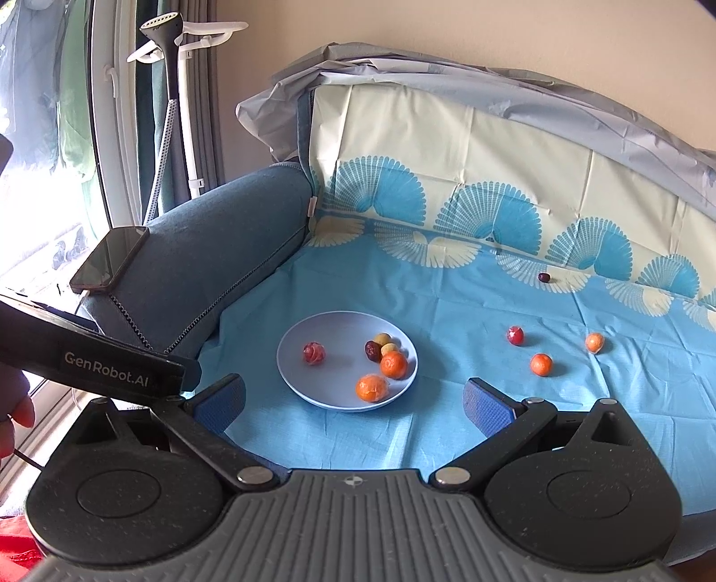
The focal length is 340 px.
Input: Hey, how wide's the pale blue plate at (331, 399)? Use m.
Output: 0.196
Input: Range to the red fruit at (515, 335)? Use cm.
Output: 51.2
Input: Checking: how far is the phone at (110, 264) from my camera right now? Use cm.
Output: 36.1
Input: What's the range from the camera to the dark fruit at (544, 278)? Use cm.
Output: 68.1
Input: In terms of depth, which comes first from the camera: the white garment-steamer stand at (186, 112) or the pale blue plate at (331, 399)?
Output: pale blue plate
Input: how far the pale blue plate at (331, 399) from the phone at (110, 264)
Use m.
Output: 0.350
